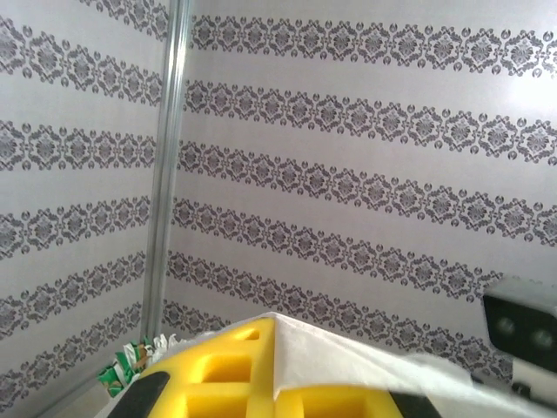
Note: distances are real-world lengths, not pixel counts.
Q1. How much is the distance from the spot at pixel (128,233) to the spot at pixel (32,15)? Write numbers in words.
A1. forty-three centimetres

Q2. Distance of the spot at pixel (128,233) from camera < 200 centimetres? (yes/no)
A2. yes

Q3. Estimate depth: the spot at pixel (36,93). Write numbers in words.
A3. fifty centimetres

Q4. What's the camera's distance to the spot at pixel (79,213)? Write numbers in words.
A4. sixty-two centimetres

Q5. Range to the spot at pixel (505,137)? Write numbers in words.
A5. fifty-eight centimetres

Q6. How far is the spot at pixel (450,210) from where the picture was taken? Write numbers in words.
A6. sixty-two centimetres

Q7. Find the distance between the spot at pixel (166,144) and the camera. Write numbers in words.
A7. seventy-eight centimetres

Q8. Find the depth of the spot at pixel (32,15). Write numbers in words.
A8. forty-eight centimetres

